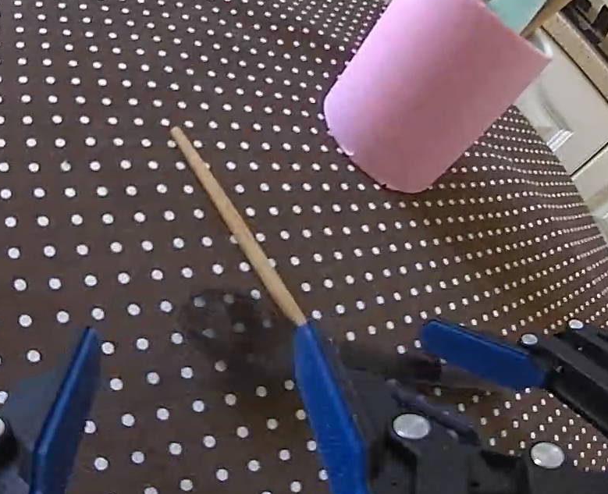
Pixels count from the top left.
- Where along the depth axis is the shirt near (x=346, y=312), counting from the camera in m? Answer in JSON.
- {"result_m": null}
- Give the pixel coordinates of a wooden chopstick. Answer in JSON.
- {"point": [239, 225]}
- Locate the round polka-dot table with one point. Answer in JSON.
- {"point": [5, 128]}
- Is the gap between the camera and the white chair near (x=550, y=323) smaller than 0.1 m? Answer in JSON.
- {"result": null}
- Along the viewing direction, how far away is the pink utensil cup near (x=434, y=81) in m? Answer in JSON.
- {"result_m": 0.21}
